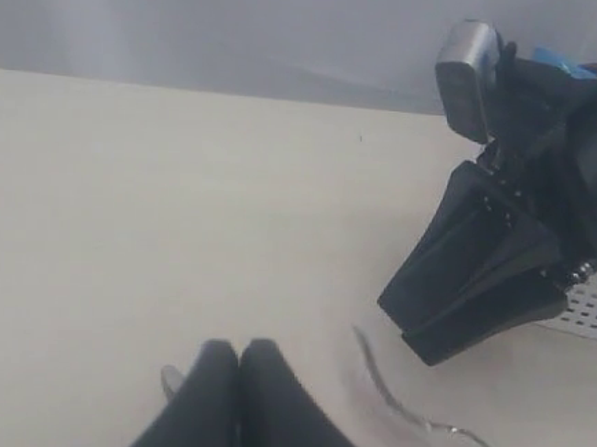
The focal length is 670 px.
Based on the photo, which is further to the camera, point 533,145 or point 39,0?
point 39,0

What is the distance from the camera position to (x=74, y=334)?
1.178 ft

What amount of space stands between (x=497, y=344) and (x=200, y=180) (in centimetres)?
23.9

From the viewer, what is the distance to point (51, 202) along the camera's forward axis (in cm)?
45.5

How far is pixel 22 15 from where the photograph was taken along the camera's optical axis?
0.853m

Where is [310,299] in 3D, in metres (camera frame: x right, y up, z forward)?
(0.007, -0.047, 0.424)

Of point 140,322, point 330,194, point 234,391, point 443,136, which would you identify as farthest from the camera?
point 443,136

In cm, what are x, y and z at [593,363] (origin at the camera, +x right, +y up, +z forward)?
(17.6, -8.4, 42.7)

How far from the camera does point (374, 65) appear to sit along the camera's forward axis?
946 millimetres

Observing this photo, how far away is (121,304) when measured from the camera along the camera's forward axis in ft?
1.264

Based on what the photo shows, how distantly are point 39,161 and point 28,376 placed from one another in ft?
0.703

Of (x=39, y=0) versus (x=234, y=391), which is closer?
(x=234, y=391)

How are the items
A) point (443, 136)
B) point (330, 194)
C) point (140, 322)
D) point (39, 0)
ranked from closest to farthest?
point (140, 322)
point (330, 194)
point (443, 136)
point (39, 0)

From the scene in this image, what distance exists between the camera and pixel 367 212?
527mm

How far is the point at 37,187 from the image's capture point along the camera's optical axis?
1.532 ft

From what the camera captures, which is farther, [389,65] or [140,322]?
[389,65]

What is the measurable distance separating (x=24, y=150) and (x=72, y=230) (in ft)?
0.363

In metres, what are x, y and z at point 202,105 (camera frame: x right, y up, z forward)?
(-0.089, 0.110, 0.623)

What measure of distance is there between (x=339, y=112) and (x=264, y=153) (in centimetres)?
13.3

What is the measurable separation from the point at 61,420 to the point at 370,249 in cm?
24.7

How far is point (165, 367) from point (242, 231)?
0.142 m

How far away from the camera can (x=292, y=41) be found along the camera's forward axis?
3.024ft

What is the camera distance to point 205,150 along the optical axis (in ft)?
1.822
